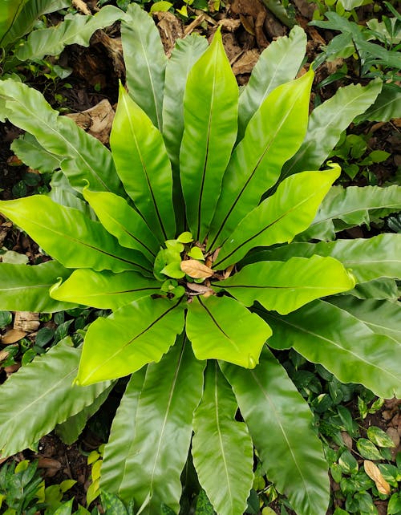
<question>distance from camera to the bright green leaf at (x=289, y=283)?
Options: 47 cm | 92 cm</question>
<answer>92 cm</answer>
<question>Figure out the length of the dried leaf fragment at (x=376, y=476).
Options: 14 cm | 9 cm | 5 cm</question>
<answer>9 cm</answer>
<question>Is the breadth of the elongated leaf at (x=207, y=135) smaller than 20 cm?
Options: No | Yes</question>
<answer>Yes</answer>
